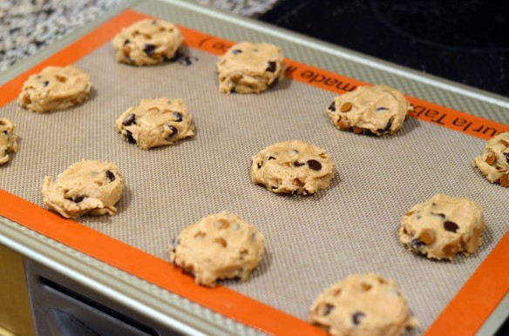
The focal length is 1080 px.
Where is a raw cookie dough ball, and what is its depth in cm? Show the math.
Location: (218, 249)
Opposite edges: (170, 254), (262, 244)
Span in pixels = √((262 − 170)² + (254 − 244)²) = 93 px
Real span ≈ 5.8 cm
Depth = focal length × real span / span in pixels = 1080 × 5.8 / 93 = 67.4 cm
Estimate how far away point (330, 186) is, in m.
0.756
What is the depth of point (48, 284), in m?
0.702
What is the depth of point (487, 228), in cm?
71.9
